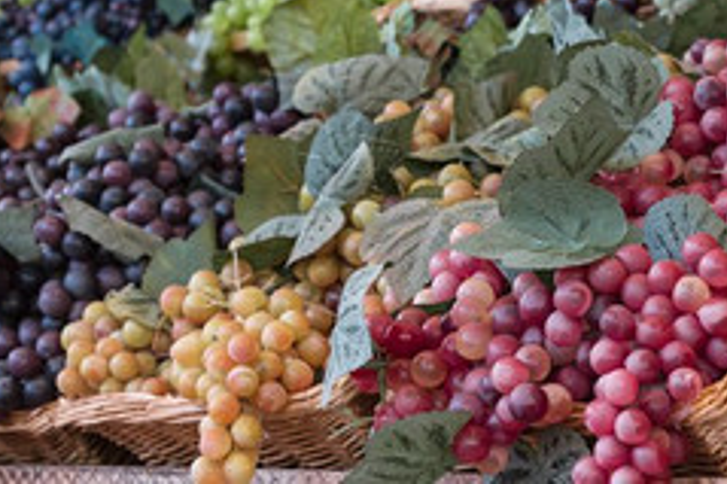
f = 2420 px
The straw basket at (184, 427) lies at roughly 4.2 feet from the camera.
